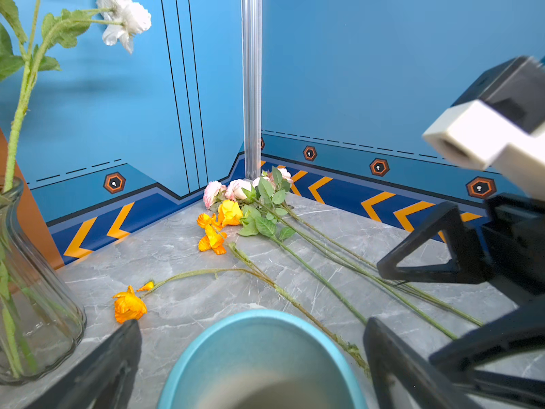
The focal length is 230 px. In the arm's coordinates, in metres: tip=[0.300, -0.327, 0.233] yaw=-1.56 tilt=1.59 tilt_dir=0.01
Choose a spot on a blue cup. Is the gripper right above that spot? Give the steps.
Blue cup: pixel (262, 360)
Where the gripper would land: (250, 388)
Error right in the picture ≈ 0.005 m
Error up in the picture ≈ 0.006 m
Picture right, in the arm's axes = (cos(yaw), sin(yaw)) = (cos(-1.56), sin(-1.56)) = (0.011, -1.000)
Picture up, in the arm's axes = (-sin(yaw), cos(yaw)) = (1.000, 0.011)
Move = error right · picture right + error up · picture up = 0.005 · (0.011, -1.000) + 0.006 · (1.000, 0.011) = (0.006, -0.005) m
Target = tip + move = (0.300, -0.327) + (0.006, -0.005) = (0.306, -0.332) m
Length of the move = √(0.006² + (-0.005)²) = 0.008 m
Lined up (within 0.02 m)? 0.008 < 0.02, so yes
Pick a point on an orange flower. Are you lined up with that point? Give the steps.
Orange flower: pixel (130, 308)
Where the gripper would land: (250, 388)
Error right in the picture ≈ -0.172 m
Error up in the picture ≈ 0.174 m
Picture right, in the arm's axes = (cos(yaw), sin(yaw)) = (cos(-1.56), sin(-1.56)) = (0.011, -1.000)
Picture up, in the arm's axes = (-sin(yaw), cos(yaw)) = (1.000, 0.011)
Move = error right · picture right + error up · picture up = -0.172 · (0.011, -1.000) + 0.174 · (1.000, 0.011) = (0.172, 0.174) m
Target = tip + move = (0.300, -0.327) + (0.172, 0.174) = (0.472, -0.153) m
Length of the move = √(0.172² + 0.174²) = 0.245 m
Lined up (within 0.02 m)? 0.245 ≥ 0.02, so no
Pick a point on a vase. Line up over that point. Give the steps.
Vase: pixel (21, 317)
Where the gripper would land: (250, 388)
Error right in the picture ≈ -0.261 m
Error up in the picture ≈ 0.122 m
Picture right, in the arm's axes = (cos(yaw), sin(yaw)) = (cos(-1.56), sin(-1.56)) = (0.011, -1.000)
Picture up, in the arm's axes = (-sin(yaw), cos(yaw)) = (1.000, 0.011)
Move = error right · picture right + error up · picture up = -0.261 · (0.011, -1.000) + 0.122 · (1.000, 0.011) = (0.119, 0.262) m
Target = tip + move = (0.300, -0.327) + (0.119, 0.262) = (0.419, -0.065) m
Length of the move = √(0.119² + 0.262²) = 0.288 m
Lined up already (within 0.02 m)? 0.288 ≥ 0.02, so no
